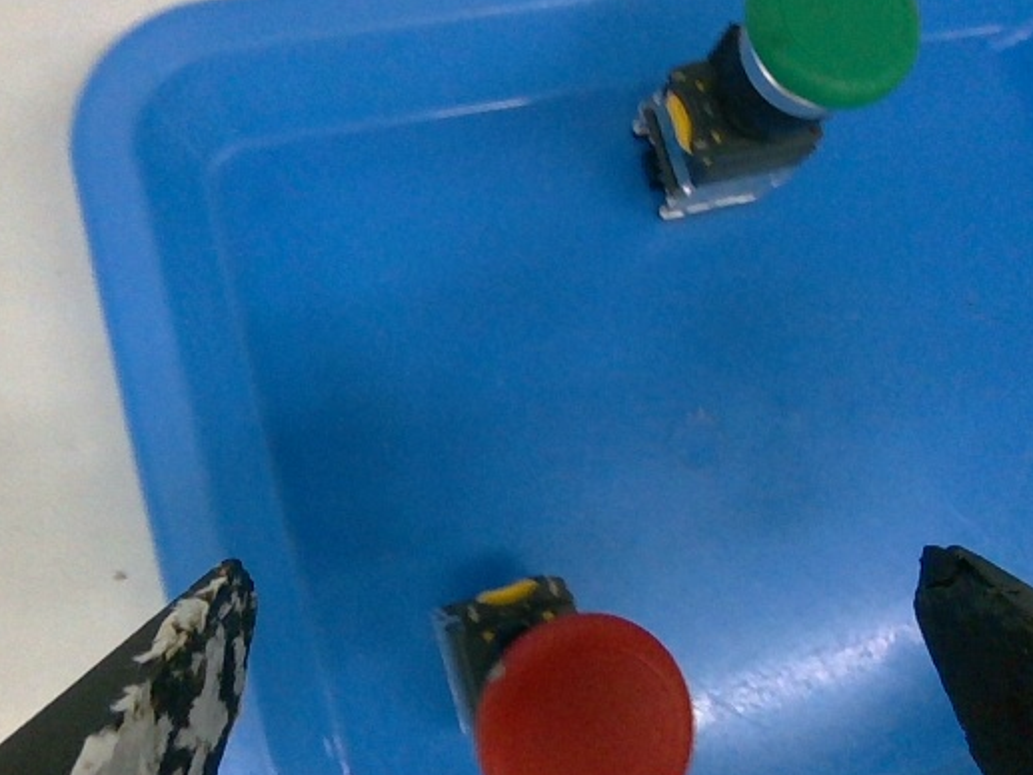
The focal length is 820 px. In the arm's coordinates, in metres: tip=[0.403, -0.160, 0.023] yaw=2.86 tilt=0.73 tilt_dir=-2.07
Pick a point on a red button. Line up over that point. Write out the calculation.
Red button: pixel (584, 728)
Where the gripper would land: (479, 565)
Offset right in the picture ≈ 0.008 m
Offset up in the picture ≈ -0.026 m
Picture right, in the arm's axes = (cos(yaw), sin(yaw)) = (cos(2.86), sin(2.86)) = (-0.961, 0.278)
Picture up, in the arm's axes = (-sin(yaw), cos(yaw)) = (-0.278, -0.961)
Move = offset right × picture right + offset up × picture up = 0.008 × (-0.961, 0.278) + (-0.026) × (-0.278, -0.961) = (0.000, 0.027) m
Target = tip + move = (0.403, -0.160) + (0.000, 0.027) = (0.403, -0.133) m
Distance to move = √(0.000² + 0.027²) = 0.027 m
Lined up before moving (within 0.02 m)? 0.027 ≥ 0.02, so no
